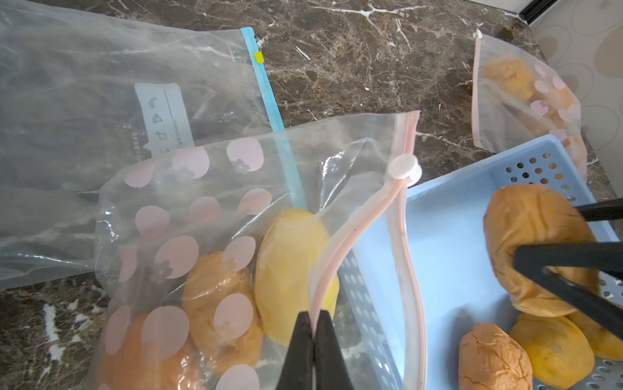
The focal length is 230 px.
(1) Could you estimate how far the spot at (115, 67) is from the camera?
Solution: That's 23.5 centimeters.
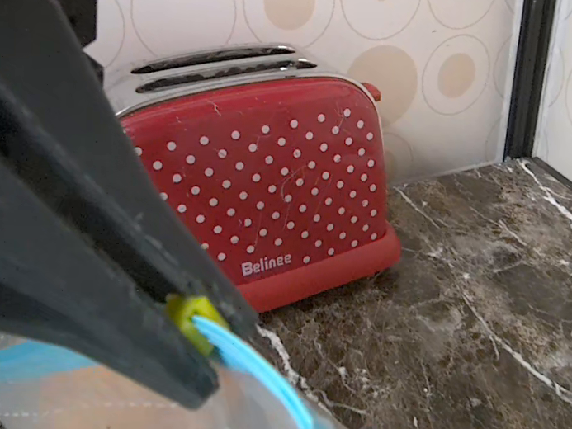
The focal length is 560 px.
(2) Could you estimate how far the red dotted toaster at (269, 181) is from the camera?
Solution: That's 45.4 centimeters.
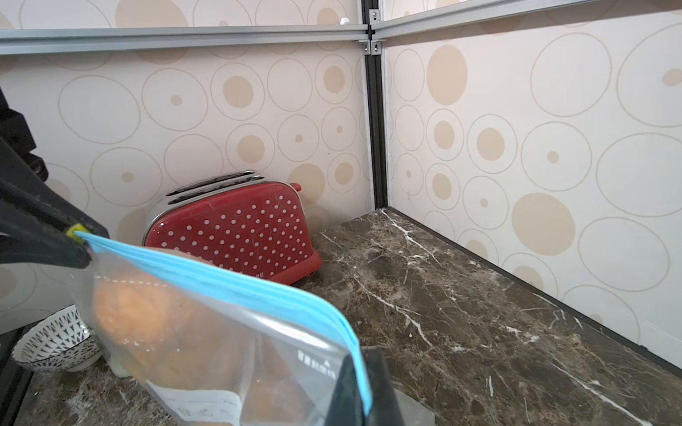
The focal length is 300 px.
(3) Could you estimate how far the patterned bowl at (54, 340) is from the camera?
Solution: That's 49.2 centimeters.
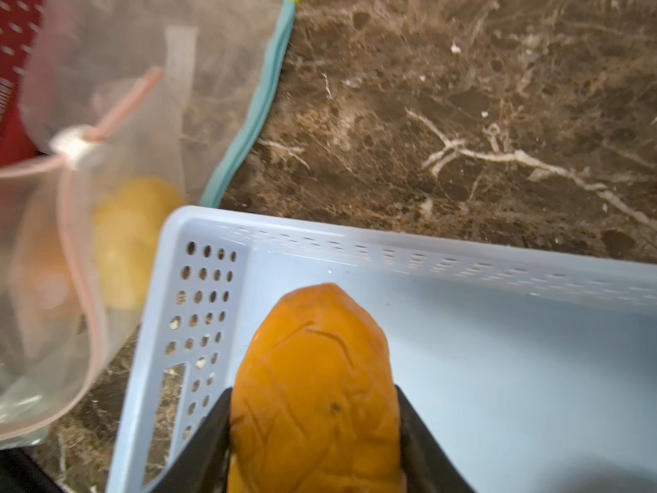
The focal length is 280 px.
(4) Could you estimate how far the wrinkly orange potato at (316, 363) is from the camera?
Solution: That's 7.3 centimeters.
